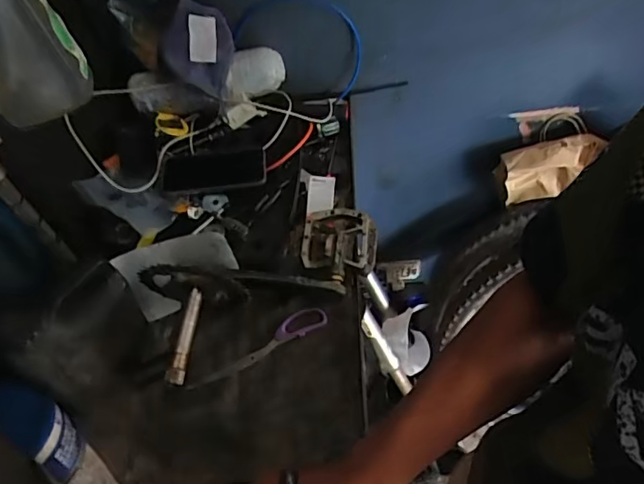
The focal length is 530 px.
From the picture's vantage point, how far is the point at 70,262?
70.8 centimetres

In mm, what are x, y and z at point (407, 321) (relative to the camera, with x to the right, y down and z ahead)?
(199, 183, 1205)

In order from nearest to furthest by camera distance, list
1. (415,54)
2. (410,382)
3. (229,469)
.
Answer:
1. (229,469)
2. (415,54)
3. (410,382)

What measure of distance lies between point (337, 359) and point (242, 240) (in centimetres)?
20.9

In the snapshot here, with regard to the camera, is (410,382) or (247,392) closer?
(247,392)

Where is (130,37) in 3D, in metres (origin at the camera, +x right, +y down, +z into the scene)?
(-0.309, -0.332, 0.865)

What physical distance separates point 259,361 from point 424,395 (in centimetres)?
29.0

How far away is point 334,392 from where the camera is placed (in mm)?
632

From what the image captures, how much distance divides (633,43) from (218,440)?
2.962 feet

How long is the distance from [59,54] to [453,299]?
975 mm

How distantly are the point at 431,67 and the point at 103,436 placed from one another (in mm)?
785

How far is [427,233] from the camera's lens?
128.8 centimetres

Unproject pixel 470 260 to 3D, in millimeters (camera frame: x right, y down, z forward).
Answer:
(319, 41, 1118)

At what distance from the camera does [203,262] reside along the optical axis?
0.72 meters

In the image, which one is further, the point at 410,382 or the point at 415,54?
the point at 410,382

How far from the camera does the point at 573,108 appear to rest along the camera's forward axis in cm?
98.8

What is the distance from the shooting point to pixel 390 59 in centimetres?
92.7

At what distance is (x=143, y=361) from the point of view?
66.1 cm

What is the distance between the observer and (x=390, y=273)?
1.38 meters

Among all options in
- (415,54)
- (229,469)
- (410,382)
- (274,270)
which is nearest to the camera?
(229,469)

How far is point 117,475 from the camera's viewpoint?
590 mm

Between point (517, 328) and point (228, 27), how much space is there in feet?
2.32

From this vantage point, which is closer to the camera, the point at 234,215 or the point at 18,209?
the point at 18,209
